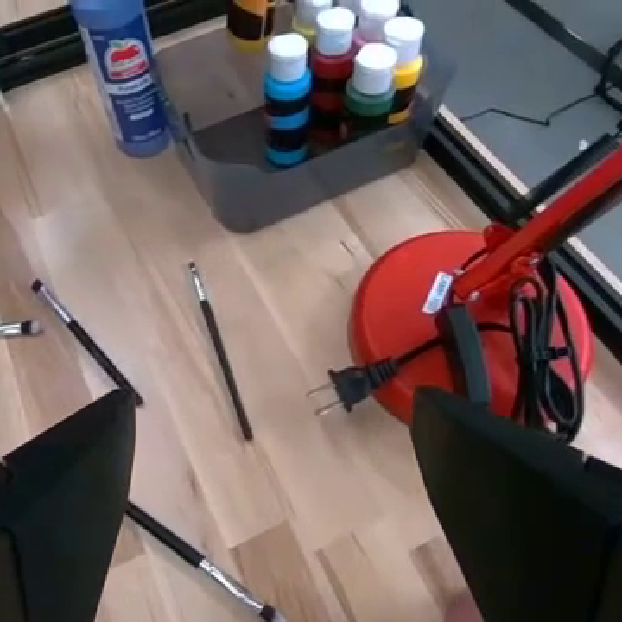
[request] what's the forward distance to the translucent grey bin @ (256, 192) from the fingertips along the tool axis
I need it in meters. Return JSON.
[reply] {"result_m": 0.306}
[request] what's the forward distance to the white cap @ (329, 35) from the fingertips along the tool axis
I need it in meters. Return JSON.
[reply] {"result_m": 0.338}
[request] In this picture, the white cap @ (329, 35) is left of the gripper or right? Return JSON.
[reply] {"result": "right"}
